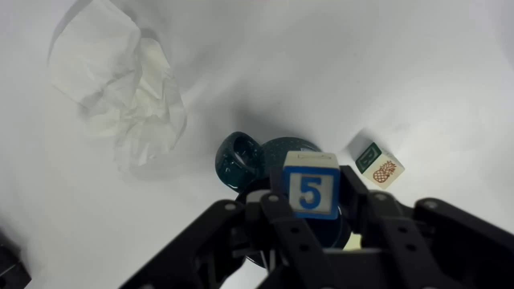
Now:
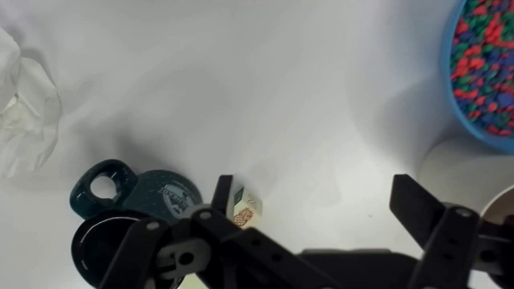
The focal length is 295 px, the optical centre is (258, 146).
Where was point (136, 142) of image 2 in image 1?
[255, 111]
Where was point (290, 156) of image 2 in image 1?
[425, 98]
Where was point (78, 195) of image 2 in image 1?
[227, 165]
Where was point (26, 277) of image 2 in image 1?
hidden
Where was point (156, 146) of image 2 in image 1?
[275, 112]
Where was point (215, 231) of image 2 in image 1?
on the gripper
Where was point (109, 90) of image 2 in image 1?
[224, 59]
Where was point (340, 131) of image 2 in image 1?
[484, 59]
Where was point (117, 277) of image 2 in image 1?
on the gripper
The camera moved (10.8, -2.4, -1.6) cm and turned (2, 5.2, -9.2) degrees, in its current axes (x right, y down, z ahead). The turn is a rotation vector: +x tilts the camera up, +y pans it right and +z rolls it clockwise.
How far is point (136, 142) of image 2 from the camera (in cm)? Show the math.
In image 1: (255, 111)
Lens distortion: small
With the camera's turn undone = (255, 111) rotated by (-2, -5.2, 9.2) degrees = (233, 119)
Disparity in x = 233 − 136 = 97 px
Pixels from centre = 233 − 258 = -25 px
Depth = (focal length × move right − pixels from centre × move ahead) / disparity = (295 × 10.8 − (-25) × (-1.6)) / 97 = (3186 − 40) / 97 = 3146 / 97 = 32.4 cm
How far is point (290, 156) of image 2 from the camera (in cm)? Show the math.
In image 1: (425, 98)
Lens distortion: small
With the camera's turn undone = (425, 98) rotated by (-2, -5.2, 9.2) degrees = (395, 134)
Disparity in x = 395 − 290 = 105 px
Pixels from centre = 395 − 258 = 137 px
Depth = (focal length × move right − pixels from centre × move ahead) / disparity = (295 × 10.8 − 137 × (-1.6)) / 105 = (3186 − (-219.2)) / 105 = 3405.2 / 105 = 32.4 cm
